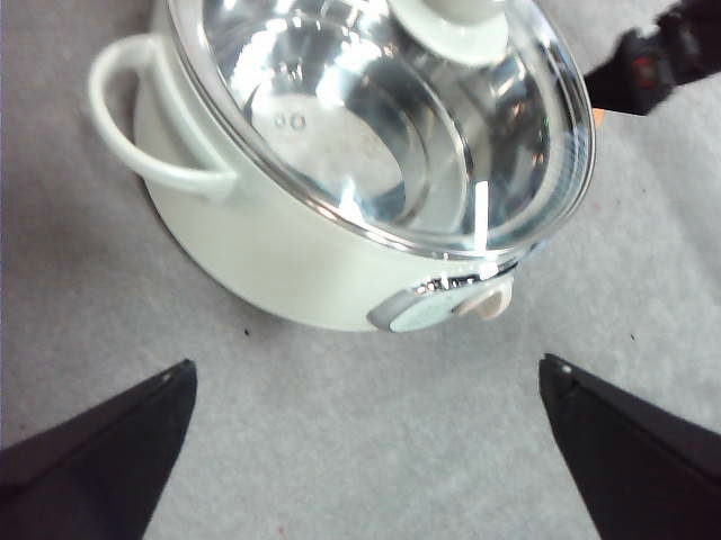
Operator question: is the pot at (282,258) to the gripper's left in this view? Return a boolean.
true
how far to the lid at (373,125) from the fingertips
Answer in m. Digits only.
0.303
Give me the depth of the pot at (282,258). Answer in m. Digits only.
0.246
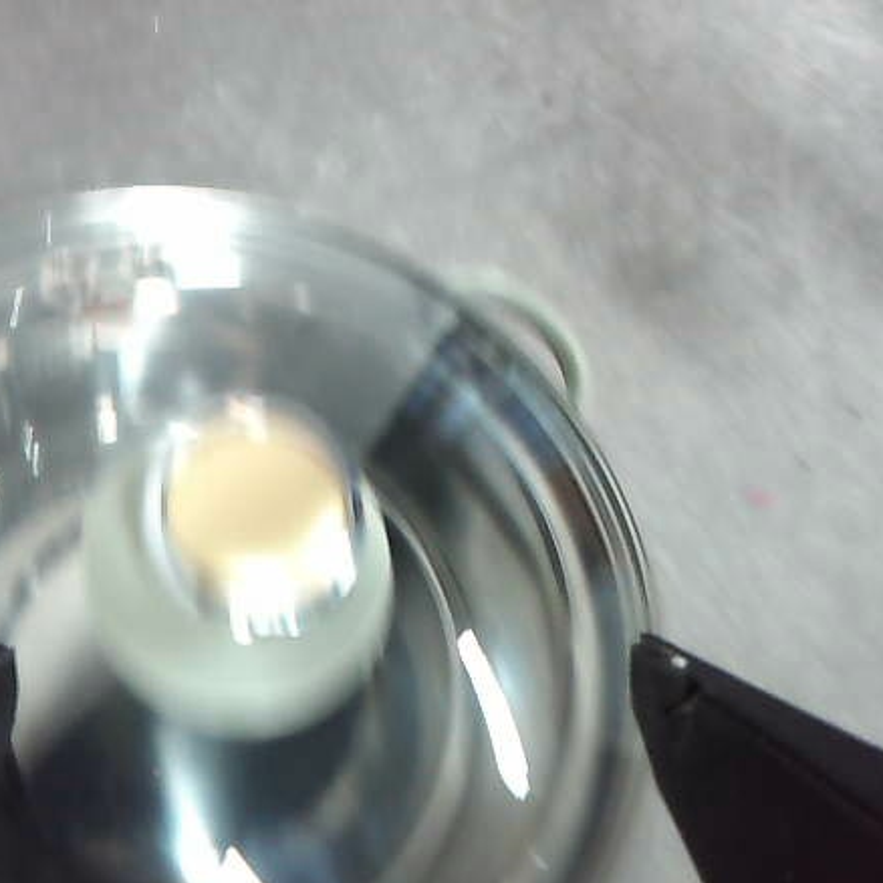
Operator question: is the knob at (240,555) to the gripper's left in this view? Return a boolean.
true
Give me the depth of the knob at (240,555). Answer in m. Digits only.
0.183
